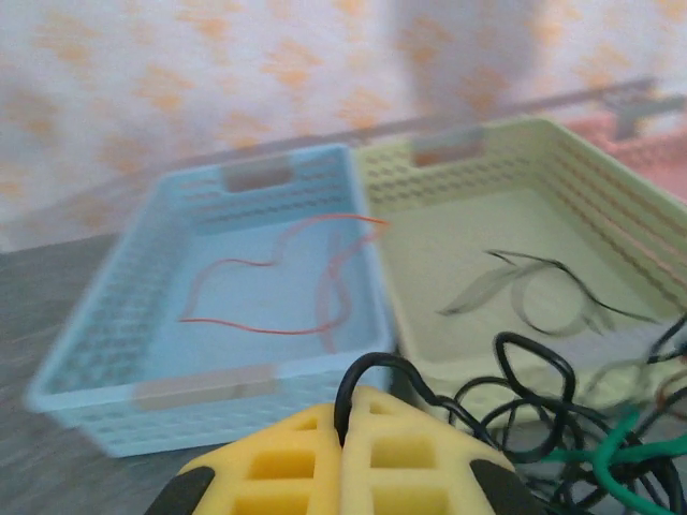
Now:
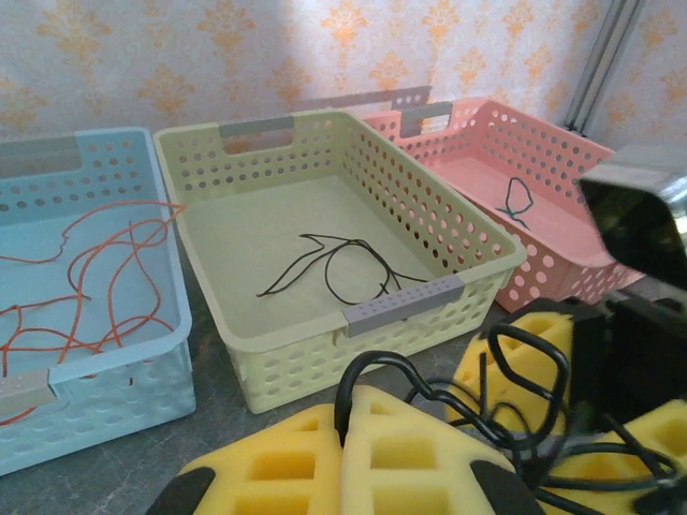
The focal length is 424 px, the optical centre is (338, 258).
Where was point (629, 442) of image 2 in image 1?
moved
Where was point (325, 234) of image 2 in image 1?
[516, 252]
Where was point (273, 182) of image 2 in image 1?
[461, 195]
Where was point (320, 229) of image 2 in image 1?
[510, 246]
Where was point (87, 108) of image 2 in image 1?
[297, 131]
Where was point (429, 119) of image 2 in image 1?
[652, 118]
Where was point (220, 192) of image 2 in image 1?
[407, 205]
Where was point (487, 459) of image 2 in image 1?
on the gripper
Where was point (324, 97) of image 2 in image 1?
[520, 101]
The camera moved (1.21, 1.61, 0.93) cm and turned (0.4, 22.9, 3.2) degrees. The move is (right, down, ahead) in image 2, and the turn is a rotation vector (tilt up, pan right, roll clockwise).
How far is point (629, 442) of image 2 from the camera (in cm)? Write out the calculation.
Match in image 1: it moved, so can't triangulate
Depth ≈ 12.0 cm
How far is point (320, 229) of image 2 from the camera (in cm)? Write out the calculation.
Match in image 1: (510, 246)
Lens distortion: small
With the camera's turn undone = (510, 246) rotated by (-0.4, -22.9, -3.2) degrees = (331, 245)
Disparity in y = 245 − 229 = 16 px
Pixels from centre = 245 − 258 = -13 px
Depth = (focal length × move down − pixels from centre × move ahead) ÷ disparity = (424 × 1.61 − (-13) × 0.93) ÷ 16 = (682.64 − (-12.09)) ÷ 16 = 694.73 ÷ 16 = 43.4 cm
